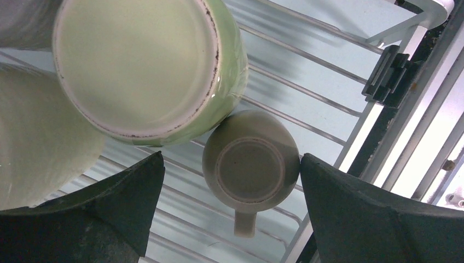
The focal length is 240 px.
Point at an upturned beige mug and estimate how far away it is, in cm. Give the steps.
Pixel: (250, 164)
Edges: (209, 136), (283, 200)
Apparent span = √((283 - 209)² + (200 - 136)²) = 98 px
Actual span ≈ 5.5 cm
Depth = focal length × actual span / apparent span = 240 × 5.5 / 98 = 13.5 cm
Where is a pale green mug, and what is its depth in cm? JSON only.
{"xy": [148, 66], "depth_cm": 9.4}
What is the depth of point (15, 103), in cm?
12.2
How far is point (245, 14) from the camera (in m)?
0.21
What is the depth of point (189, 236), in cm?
24.9
